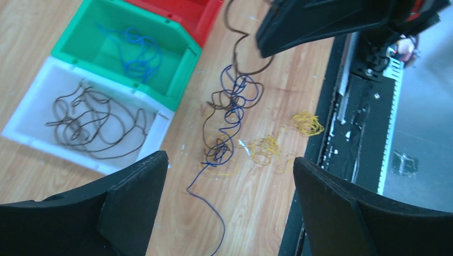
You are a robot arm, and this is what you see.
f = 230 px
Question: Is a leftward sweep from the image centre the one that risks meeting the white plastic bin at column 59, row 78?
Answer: Yes.

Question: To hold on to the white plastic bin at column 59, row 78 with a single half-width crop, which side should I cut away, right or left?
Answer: Right.

